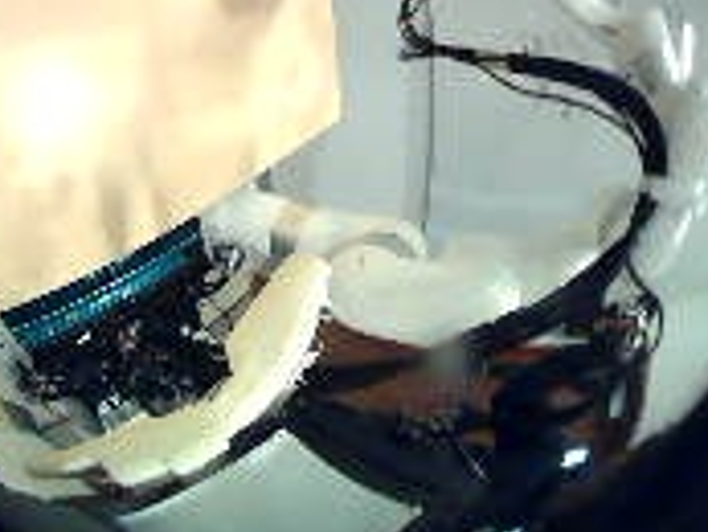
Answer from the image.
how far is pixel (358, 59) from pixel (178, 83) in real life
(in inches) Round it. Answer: 37 inches.
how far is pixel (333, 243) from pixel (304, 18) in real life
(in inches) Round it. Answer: 17 inches.
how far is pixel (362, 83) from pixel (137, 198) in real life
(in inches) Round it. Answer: 40 inches.
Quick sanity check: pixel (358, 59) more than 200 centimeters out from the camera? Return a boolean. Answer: False
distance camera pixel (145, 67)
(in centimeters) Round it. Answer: 24 centimeters.
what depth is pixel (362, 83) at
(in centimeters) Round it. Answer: 108 centimeters.
